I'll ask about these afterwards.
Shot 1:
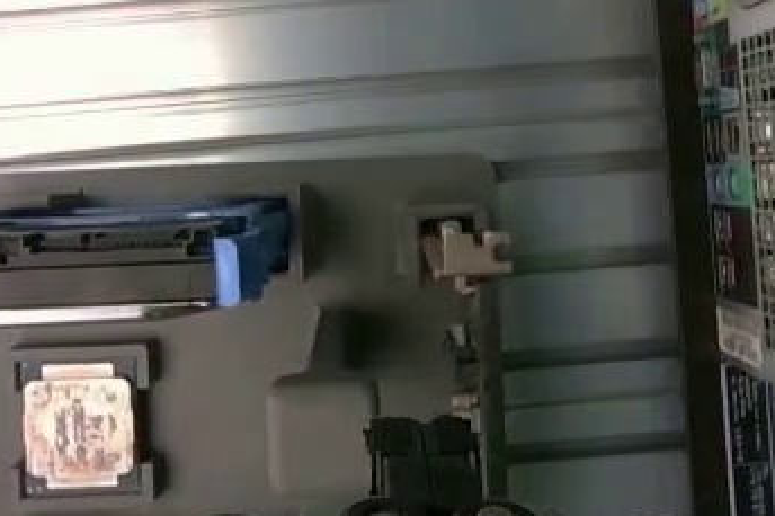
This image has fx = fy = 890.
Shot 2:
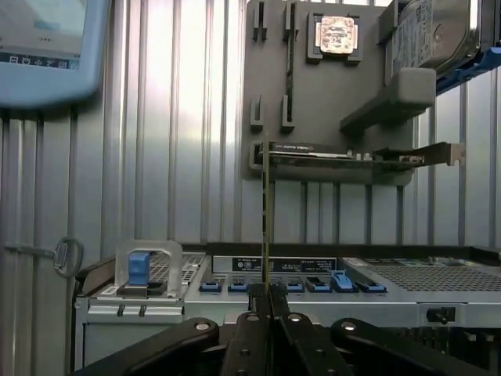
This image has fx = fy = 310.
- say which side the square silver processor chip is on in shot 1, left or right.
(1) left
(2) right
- 1
